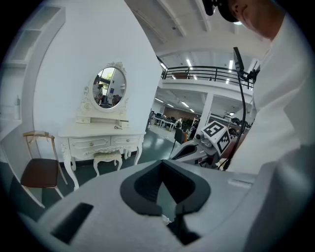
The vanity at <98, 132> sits 61.7 cm from the camera.
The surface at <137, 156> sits 95.1 cm from the camera.
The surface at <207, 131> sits 20.2 cm from the camera.
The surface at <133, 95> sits 128.8 cm from the camera.
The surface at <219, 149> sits 16.7 cm from the camera.
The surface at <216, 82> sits 268.7 cm from the camera.
